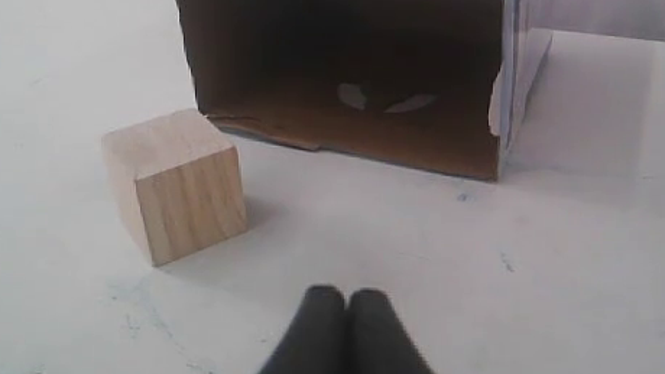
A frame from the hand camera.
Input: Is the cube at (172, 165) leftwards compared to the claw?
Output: Yes
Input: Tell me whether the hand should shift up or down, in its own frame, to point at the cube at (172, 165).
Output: Down
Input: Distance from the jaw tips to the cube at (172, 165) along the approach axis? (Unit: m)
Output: 0.259 meters
